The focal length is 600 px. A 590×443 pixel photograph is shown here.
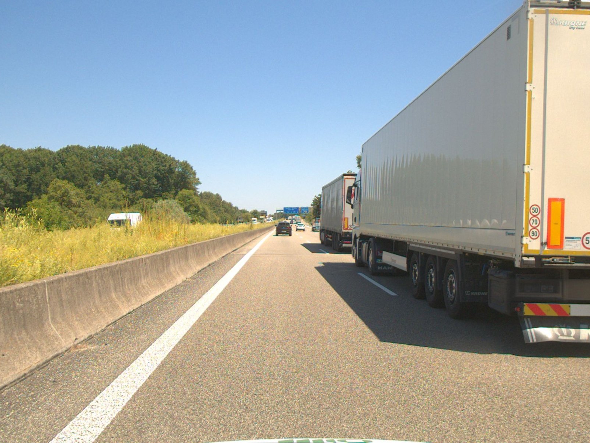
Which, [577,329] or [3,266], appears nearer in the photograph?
[577,329]

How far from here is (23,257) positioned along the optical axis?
277 inches

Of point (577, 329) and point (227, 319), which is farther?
point (227, 319)

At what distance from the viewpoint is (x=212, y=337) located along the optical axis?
315 inches

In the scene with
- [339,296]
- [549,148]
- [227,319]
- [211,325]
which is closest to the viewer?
[549,148]

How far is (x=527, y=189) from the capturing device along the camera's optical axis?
6922mm

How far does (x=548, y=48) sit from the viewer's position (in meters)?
6.46

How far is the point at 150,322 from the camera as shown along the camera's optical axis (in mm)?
9080

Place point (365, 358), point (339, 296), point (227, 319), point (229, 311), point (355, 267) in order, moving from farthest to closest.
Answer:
point (355, 267) → point (339, 296) → point (229, 311) → point (227, 319) → point (365, 358)

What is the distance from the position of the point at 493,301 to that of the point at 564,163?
2.73 m

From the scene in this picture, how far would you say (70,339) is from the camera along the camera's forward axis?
7.05m

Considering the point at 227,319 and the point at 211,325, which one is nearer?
the point at 211,325

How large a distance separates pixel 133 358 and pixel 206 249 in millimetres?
14943

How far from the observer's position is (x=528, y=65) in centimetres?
696

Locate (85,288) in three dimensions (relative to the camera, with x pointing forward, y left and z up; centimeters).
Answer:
(825, 290, -89)

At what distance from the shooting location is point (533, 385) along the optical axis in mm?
5745

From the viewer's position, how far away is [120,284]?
989cm

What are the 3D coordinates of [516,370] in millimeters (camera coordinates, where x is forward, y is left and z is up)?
(6317, -2346, -1506)

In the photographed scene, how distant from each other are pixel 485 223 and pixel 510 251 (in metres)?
0.91

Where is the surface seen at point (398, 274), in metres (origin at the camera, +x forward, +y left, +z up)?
(16.52, -2.88, -1.41)

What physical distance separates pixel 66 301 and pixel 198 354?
1884mm

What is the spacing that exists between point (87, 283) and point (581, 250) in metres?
6.23

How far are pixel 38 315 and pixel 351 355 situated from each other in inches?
139
